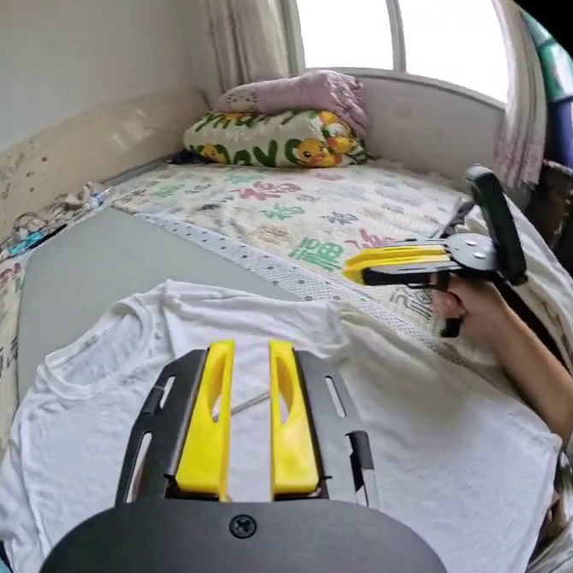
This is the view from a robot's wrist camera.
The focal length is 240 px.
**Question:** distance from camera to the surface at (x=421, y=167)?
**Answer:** 1524mm

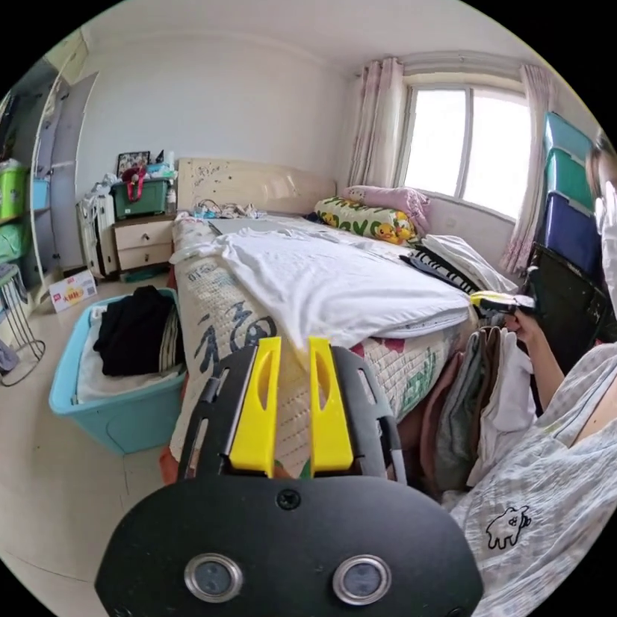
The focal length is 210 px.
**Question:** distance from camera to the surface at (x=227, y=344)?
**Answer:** 237mm

